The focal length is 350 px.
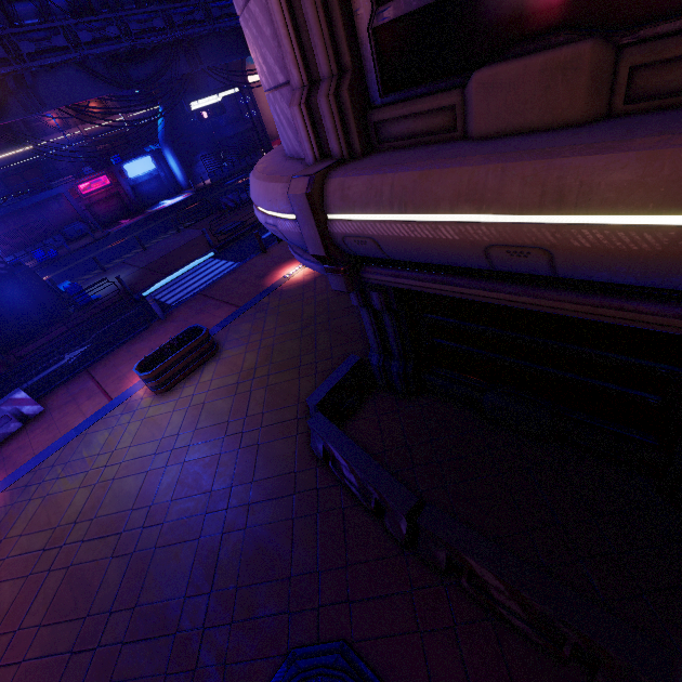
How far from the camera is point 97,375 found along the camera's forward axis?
11.9 meters

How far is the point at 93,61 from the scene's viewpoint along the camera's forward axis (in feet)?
63.1

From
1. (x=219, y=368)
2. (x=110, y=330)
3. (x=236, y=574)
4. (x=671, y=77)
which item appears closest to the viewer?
(x=671, y=77)

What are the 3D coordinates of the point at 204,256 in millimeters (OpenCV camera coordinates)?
(-7507, -4659, 18992)

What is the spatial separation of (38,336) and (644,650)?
72.3 feet

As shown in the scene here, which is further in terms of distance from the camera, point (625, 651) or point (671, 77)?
point (625, 651)

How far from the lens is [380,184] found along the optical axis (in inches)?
150

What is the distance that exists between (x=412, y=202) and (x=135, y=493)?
791 cm

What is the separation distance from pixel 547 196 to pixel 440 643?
5074 mm

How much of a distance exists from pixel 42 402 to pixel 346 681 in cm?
1263

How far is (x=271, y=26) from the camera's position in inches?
178

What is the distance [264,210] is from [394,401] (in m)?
4.49

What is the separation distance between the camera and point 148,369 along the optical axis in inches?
382

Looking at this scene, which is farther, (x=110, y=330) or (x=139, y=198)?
(x=139, y=198)

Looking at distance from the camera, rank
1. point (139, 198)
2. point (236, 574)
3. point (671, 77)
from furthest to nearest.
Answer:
point (139, 198)
point (236, 574)
point (671, 77)

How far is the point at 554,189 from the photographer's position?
273cm

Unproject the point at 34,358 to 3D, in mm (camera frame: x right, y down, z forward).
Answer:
(-10051, 584, 11376)

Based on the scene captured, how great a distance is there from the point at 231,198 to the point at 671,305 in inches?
1089

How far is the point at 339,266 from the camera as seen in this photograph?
506 centimetres

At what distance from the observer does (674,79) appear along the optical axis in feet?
8.56

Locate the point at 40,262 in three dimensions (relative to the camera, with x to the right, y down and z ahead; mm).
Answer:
(-26453, -6914, 30557)

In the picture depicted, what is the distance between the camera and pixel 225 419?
838 cm
